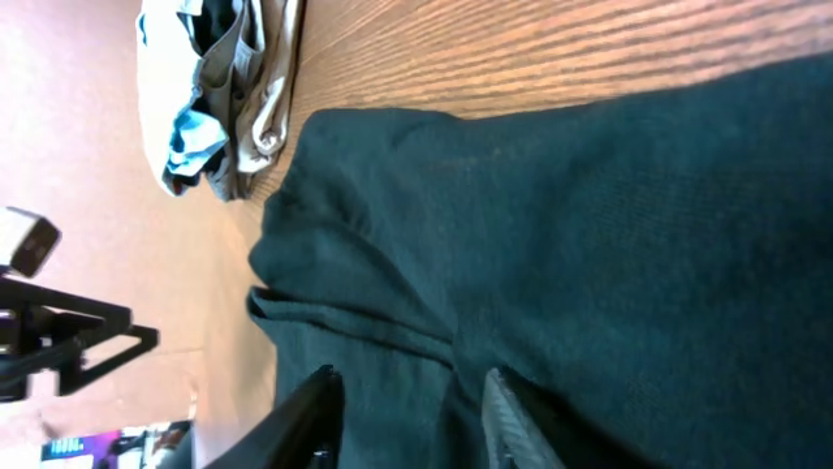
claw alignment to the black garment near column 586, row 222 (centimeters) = 4 right, 3 up
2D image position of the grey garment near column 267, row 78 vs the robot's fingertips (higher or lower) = higher
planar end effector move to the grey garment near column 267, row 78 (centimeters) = 14 left, 4 up
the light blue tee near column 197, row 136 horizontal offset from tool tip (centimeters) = 21 left
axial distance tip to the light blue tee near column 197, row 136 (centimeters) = 33
